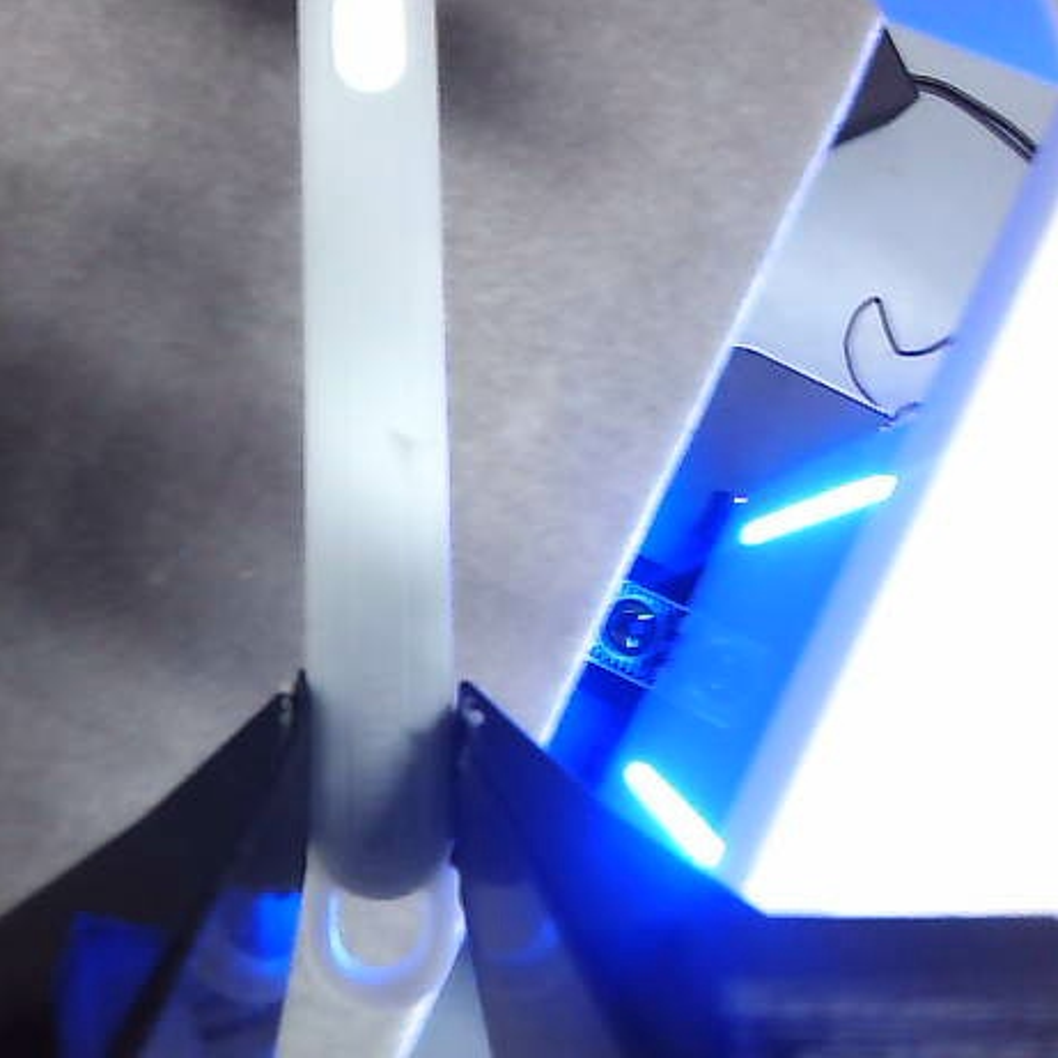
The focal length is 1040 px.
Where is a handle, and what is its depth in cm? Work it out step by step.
Position in the image: (375, 533)
Edge pixels: (306, 428), (446, 426)
Size in pixels = sqrt((446 - 306)^2 + (428 - 426)^2) = 140 px
Physical size ≈ 1.6 cm
Distance from the camera = focal length * physical size / size in pixels = 1040 * 1.6 / 140 = 11.9 cm
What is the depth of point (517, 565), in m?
0.224
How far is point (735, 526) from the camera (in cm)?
83.2
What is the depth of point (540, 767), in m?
0.106
